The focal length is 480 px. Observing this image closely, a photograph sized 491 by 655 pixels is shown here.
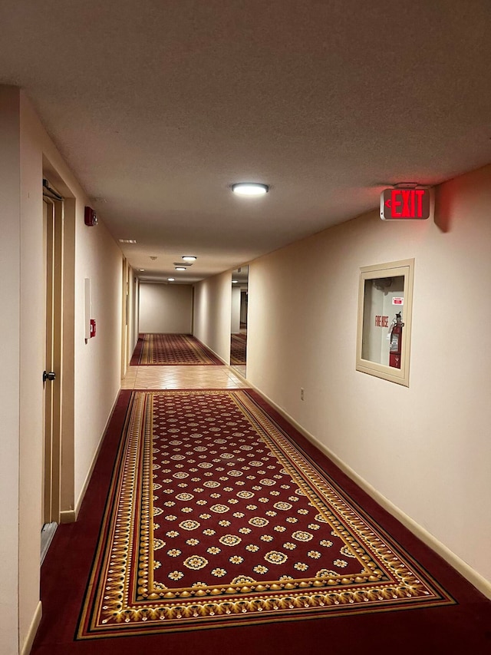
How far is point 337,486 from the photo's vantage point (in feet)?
13.6

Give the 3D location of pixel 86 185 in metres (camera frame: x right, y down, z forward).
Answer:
(-1.15, -1.03, 3.47)

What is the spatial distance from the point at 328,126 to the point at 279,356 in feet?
16.7

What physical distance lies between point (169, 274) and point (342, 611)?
12525 mm

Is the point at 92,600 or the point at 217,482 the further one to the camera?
the point at 217,482

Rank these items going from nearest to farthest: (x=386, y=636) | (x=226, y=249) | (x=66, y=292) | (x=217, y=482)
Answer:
(x=386, y=636) → (x=66, y=292) → (x=217, y=482) → (x=226, y=249)

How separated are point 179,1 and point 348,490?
147 inches

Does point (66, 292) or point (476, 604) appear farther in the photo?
point (66, 292)

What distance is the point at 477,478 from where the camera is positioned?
8.95ft

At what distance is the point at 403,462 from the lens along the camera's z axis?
351 centimetres

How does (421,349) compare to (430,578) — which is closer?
(430,578)

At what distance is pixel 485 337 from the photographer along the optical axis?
2.71 m

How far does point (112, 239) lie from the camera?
20.4 feet

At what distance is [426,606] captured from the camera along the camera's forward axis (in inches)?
98.2

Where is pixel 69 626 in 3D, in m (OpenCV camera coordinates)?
(-0.84, 1.42, 2.28)

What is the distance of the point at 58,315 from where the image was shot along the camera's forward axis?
3.17 meters

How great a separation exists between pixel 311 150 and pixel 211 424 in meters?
4.30

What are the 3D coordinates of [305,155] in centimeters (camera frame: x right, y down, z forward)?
(33, -95, 265)

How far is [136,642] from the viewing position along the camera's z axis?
2189mm

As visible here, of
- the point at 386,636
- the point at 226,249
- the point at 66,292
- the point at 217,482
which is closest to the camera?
the point at 386,636

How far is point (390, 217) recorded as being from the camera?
3.23m

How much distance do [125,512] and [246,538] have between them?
37.9 inches

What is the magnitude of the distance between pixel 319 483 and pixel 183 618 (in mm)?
2092
